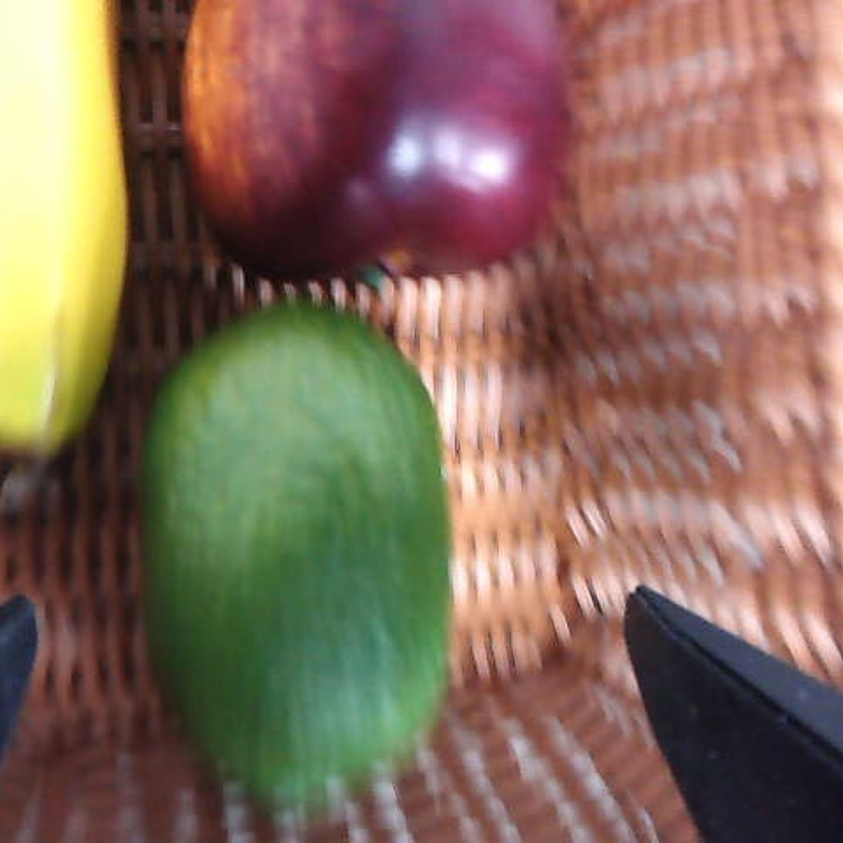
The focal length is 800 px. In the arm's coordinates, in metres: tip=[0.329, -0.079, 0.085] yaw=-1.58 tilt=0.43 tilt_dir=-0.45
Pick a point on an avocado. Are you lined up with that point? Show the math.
Avocado: pixel (295, 545)
Where the gripper would land: (340, 613)
Offset right in the image: about -0.007 m
Offset up in the image: about 0.011 m
Image right, in the arm's axes = (cos(yaw), sin(yaw)) = (cos(-1.58), sin(-1.58)) = (-0.009, -1.000)
Image up, in the arm's axes = (-sin(yaw), cos(yaw)) = (1.000, -0.009)
Move = offset right * image right + offset up * image up = -0.007 * (-0.009, -1.000) + 0.011 * (1.000, -0.009) = (0.011, 0.007) m
Goal = tip + move = (0.329, -0.079) + (0.011, 0.007) = (0.340, -0.072) m
Distance to move = sqrt(0.011^2 + 0.007^2) = 0.013 m
Lined up (within 0.02 m)? 0.013 < 0.02, so yes
